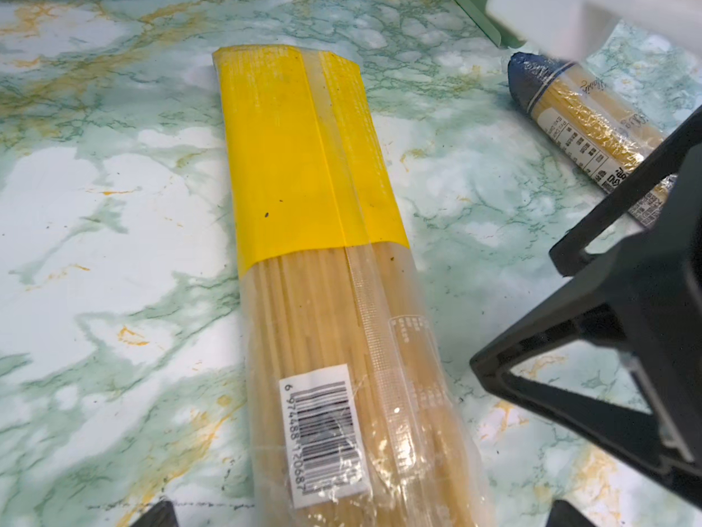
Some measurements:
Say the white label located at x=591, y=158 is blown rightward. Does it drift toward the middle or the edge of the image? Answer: The edge.
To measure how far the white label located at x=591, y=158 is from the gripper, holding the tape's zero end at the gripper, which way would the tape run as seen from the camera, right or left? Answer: Right.
